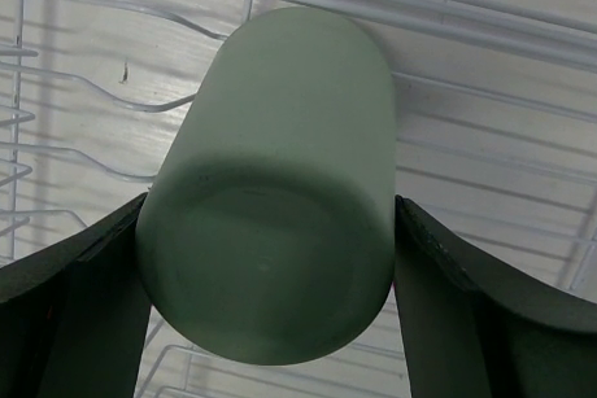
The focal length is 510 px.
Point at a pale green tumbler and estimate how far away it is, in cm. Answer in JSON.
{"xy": [266, 240], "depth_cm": 11.3}
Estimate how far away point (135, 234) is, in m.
0.119
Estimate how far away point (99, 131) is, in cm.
28.0
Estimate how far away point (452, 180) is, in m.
0.268
